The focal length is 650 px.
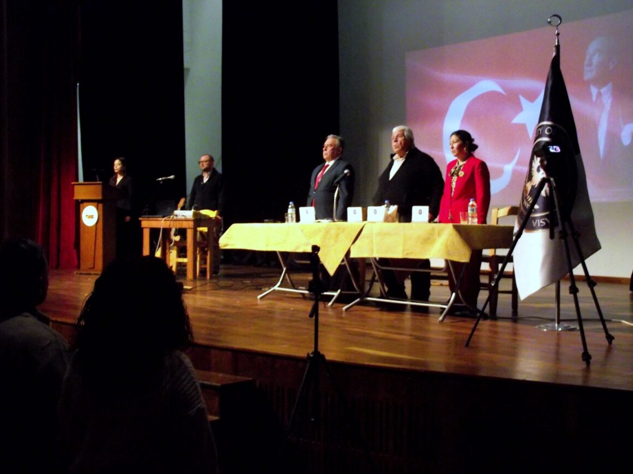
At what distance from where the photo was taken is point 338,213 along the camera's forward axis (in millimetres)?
5344

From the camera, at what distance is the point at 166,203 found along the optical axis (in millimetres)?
7176

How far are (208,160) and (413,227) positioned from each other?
13.8 feet

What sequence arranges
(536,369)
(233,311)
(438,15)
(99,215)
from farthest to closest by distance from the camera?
(438,15) > (99,215) > (233,311) > (536,369)

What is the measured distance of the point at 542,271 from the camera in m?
3.58

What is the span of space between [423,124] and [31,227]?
499cm

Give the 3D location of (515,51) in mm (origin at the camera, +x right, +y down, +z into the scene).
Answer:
(2280, -2127, 7474)

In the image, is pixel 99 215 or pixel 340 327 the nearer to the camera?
pixel 340 327

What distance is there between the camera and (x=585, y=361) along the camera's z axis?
275 centimetres

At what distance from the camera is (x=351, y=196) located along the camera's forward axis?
212 inches

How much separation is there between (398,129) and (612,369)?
9.20ft

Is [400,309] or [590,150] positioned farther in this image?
[590,150]

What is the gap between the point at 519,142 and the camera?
7.39 meters

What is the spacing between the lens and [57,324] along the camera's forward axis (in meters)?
3.79

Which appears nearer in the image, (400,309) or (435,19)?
(400,309)

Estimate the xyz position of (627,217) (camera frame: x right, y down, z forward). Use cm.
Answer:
(329, -21, 692)

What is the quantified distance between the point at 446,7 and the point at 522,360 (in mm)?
6350

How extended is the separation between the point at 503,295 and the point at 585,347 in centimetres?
325

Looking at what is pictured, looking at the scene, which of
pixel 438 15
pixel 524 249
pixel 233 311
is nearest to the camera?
pixel 524 249

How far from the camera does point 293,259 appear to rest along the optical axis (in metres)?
5.54

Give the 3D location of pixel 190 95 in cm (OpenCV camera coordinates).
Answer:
(-193, -217, 1003)

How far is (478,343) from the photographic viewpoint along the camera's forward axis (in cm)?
323

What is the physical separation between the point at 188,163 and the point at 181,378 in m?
8.92
